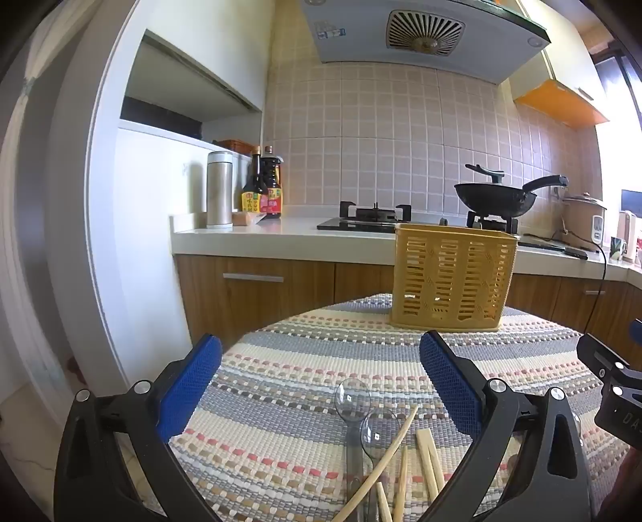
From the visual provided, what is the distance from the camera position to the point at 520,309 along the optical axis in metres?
0.446

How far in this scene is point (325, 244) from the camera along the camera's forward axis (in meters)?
0.465

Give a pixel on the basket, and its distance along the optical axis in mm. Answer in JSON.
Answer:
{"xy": [454, 276], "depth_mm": 300}

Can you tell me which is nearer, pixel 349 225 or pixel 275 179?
pixel 349 225

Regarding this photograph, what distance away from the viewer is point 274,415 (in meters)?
0.195

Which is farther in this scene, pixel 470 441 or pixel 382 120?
pixel 382 120

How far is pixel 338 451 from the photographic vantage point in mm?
157

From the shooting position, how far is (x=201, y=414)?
7.30 inches

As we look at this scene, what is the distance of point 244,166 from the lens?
86.6 centimetres

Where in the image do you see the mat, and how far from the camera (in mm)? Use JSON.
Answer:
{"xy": [281, 402], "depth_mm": 213}

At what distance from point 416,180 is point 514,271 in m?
0.655

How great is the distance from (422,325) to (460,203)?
2.759 ft

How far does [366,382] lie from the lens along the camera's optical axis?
23.8 cm

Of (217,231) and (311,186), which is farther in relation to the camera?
(311,186)

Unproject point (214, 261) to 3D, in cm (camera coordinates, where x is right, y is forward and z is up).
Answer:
(-24.1, 52.2, 1.0)

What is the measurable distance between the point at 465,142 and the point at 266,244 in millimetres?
983

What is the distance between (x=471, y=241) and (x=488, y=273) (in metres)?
0.055

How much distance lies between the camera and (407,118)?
0.884 m

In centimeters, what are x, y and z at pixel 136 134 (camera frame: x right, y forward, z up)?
(-38.6, 35.1, 27.4)
